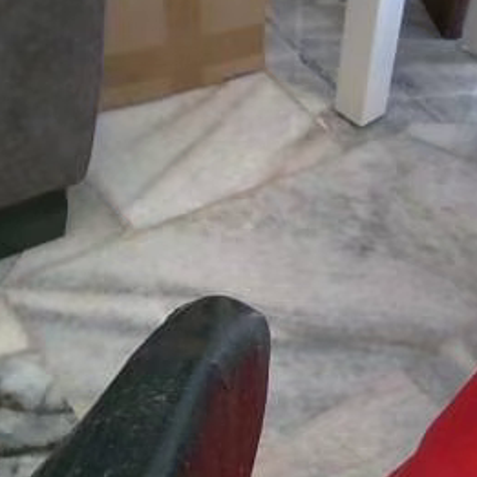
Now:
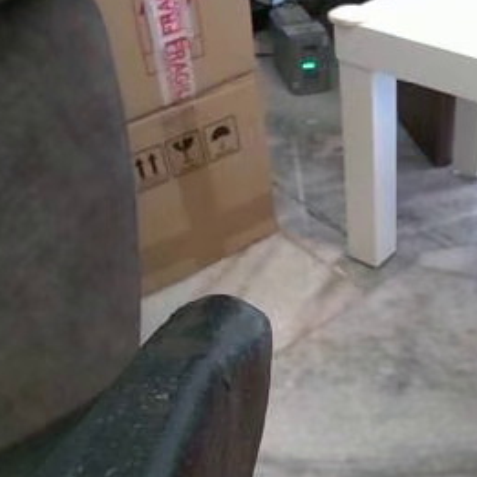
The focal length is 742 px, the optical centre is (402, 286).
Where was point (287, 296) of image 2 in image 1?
[262, 139]
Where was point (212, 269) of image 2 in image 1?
[187, 97]
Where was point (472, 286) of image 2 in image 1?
[457, 164]
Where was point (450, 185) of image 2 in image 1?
[455, 59]
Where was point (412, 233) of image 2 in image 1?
[405, 99]
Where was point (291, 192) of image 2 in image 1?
[285, 34]
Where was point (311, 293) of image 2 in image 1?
[287, 140]
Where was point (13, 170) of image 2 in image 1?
out of view
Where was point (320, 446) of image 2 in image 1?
[269, 294]
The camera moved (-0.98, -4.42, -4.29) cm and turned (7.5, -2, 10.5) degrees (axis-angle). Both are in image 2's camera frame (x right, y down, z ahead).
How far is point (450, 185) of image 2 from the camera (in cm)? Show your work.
Same point in image 1: (455, 59)
Lens distortion: small
Corrected for the turn = (455, 59) rotated by (-7.5, 2, -10.5) degrees = (447, 153)
Parallax in y = 153 - 185 = -32 px
Pixels from centre = 153 - 286 = -133 px
Depth = (focal length × move down - pixels from centre × move ahead) / parallax = (742 × (-4.42) - (-133) × (-4.29)) / (-32) = (-3279.64 - 570.57) / (-32) = -3850.21 / (-32) = 120.3 cm
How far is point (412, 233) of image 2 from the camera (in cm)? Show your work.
Same point in image 1: (405, 99)
Lens distortion: small
Corrected for the turn = (405, 99) rotated by (-7.5, 2, -10.5) degrees = (406, 199)
Parallax in y = 199 - 233 = -34 px
Pixels from centre = 199 - 286 = -87 px
Depth = (focal length × move down - pixels from centre × move ahead) / parallax = (742 × (-4.42) - (-87) × (-4.29)) / (-34) = (-3279.64 - 373.23) / (-34) = -3652.87 / (-34) = 107.4 cm
